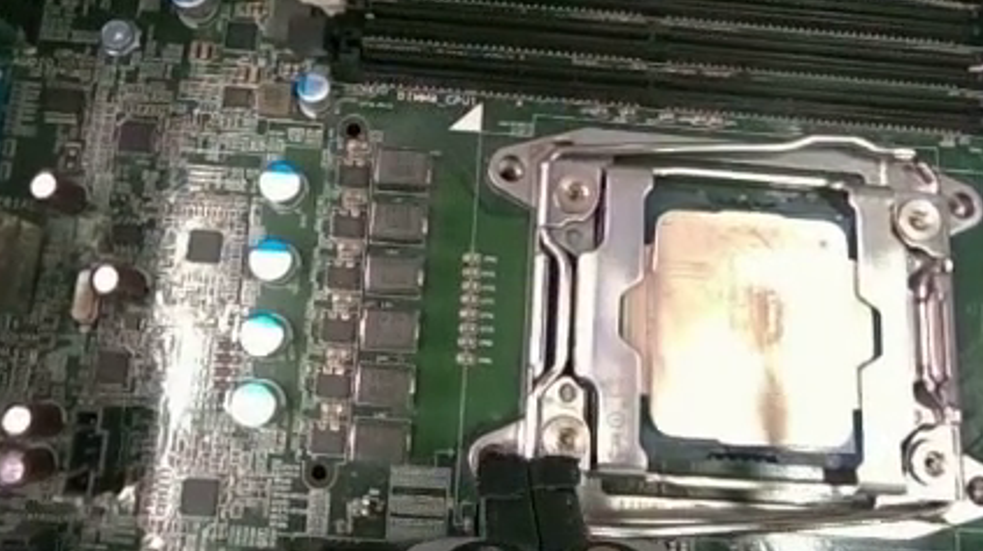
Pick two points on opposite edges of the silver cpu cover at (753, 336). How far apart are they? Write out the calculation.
Real span ≈ 8.2 cm
Endpoints: (530, 330), (952, 342)
Span in the image = sqrt((952 - 530)^2 + (342 - 330)^2) = 422 px
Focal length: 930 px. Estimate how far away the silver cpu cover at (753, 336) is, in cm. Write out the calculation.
Distance = focal length * real span / span in the image = 930 * 8.2 / 422 = 18.1 cm
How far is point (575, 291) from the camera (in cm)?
17.7
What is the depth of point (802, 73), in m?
0.195
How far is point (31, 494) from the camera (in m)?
0.166
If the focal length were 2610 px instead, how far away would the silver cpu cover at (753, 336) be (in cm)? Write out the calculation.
Distance = focal length * real span / span in the image = 2610 * 8.2 / 422 = 50.7 cm
